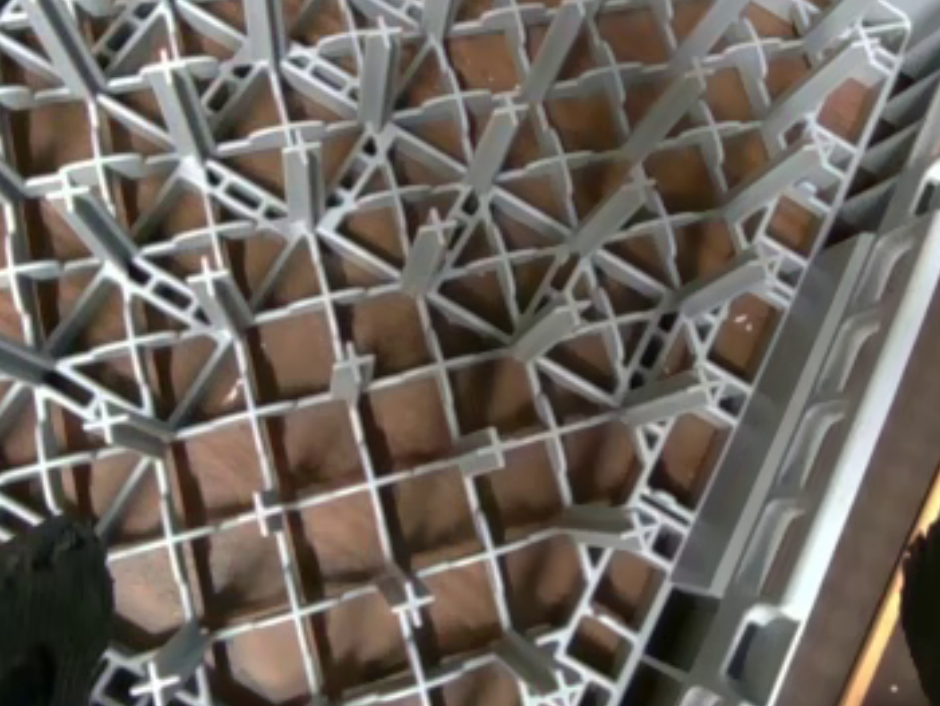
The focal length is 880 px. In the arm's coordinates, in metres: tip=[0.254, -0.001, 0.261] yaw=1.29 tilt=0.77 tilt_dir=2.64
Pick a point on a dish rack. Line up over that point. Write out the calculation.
Dish rack: at (441, 181)
Going straight down, the gripper lands at: (357, 532)
Error right in the picture ≈ 0.029 m
Error up in the picture ≈ 0.149 m
Picture right, in the arm's axes = (cos(yaw), sin(yaw)) = (cos(1.29), sin(1.29)) = (0.277, 0.961)
Picture up, in the arm's axes = (-sin(yaw), cos(yaw)) = (-0.961, 0.277)
Move = error right · picture right + error up · picture up = 0.029 · (0.277, 0.961) + 0.149 · (-0.961, 0.277) = (-0.135, 0.069) m
New position = tip + move = (0.254, -0.001) + (-0.135, 0.069) = (0.119, 0.068) m
Length of the move = √((-0.135)² + 0.069²) = 0.152 m
Lined up before moving (within 0.02 m)? 0.152 ≥ 0.02, so no
